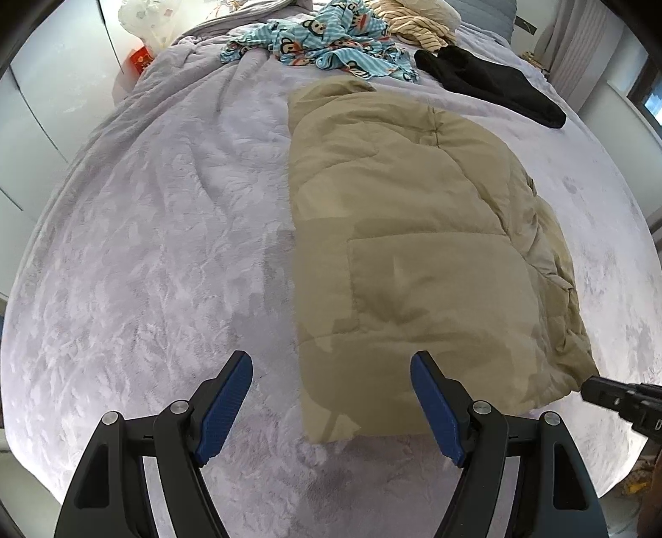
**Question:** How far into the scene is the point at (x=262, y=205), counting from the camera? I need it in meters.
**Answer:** 0.283 m

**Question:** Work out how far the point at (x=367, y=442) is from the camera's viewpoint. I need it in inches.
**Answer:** 7.2 in

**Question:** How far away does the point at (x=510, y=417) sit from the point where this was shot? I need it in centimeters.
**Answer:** 6.4 cm

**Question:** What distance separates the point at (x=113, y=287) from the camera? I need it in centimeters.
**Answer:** 23.2 cm

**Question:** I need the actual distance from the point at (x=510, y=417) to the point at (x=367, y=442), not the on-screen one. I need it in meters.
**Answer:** 0.154 m

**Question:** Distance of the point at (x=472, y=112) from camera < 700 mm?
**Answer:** yes

